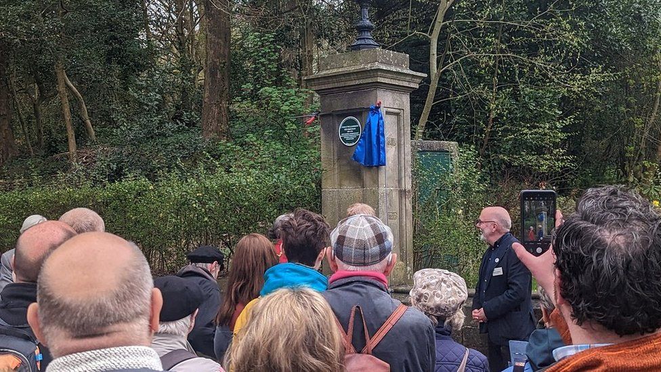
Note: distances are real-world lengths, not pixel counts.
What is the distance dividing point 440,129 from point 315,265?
11368 mm

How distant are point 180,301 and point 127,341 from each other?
1134 mm

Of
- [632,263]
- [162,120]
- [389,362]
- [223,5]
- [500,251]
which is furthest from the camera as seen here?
[162,120]

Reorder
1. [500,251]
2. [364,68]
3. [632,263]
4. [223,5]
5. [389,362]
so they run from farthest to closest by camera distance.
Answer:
[223,5]
[364,68]
[500,251]
[389,362]
[632,263]

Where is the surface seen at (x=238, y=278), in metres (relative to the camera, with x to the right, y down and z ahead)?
(-0.63, 0.64, 4.15)

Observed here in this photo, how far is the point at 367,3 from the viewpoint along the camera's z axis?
7.26 meters

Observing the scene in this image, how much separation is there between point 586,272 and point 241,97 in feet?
45.0

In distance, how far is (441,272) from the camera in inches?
138

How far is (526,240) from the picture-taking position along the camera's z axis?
343 cm

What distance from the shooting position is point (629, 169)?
1560 cm

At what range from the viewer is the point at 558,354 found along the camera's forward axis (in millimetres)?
1779

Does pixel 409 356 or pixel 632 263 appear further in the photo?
pixel 409 356

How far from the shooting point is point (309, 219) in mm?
3992

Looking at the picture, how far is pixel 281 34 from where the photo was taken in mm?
15172

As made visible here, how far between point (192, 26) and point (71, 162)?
246 inches

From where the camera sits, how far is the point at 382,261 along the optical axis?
2.96 m

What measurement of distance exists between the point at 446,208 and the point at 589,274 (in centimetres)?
647

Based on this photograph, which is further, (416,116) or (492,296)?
(416,116)

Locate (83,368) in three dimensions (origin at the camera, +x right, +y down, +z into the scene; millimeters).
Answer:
(-638, 471, 1562)

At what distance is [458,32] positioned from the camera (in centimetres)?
1366

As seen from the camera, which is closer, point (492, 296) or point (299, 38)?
point (492, 296)

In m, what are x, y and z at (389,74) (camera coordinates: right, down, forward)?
(0.72, -1.34, 7.30)

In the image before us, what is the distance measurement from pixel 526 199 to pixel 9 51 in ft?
65.0
